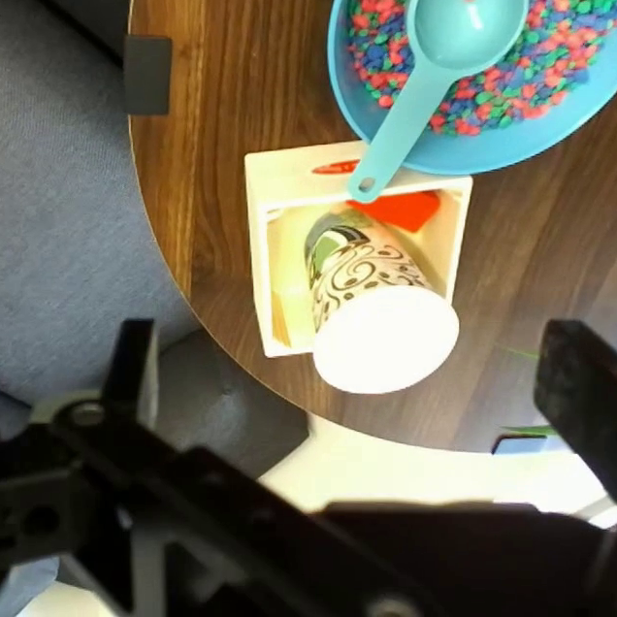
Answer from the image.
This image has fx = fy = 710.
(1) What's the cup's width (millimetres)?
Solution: Roughly 81 millimeters
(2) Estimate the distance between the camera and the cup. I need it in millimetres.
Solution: Roughly 421 millimeters
